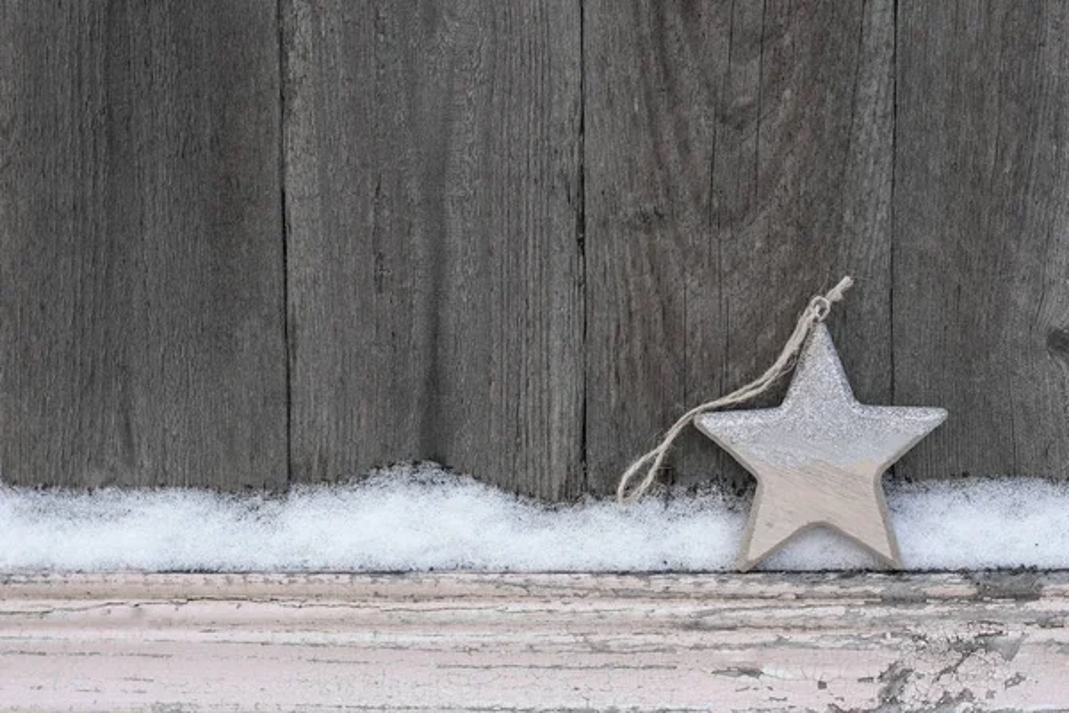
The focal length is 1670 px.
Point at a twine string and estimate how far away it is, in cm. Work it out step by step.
Position in the image: (734, 396)
Edges: (617, 496), (852, 284)
Span in pixels = sqrt((852 - 617)**2 + (496 - 284)**2) = 316 px
Actual span ~ 10.6 cm
Distance from the camera = focal length * actual span / span in pixels = 1670 * 10.6 / 316 = 56.0 cm
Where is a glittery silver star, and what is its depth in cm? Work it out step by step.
Position in the image: (818, 457)
Edges: (747, 569), (852, 393)
Span in pixels = sqrt((852 - 747)**2 + (569 - 393)**2) = 205 px
Actual span ~ 6.7 cm
Distance from the camera = focal length * actual span / span in pixels = 1670 * 6.7 / 205 = 54.6 cm
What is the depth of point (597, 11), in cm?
56.1
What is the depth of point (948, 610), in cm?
56.0
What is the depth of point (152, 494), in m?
0.582
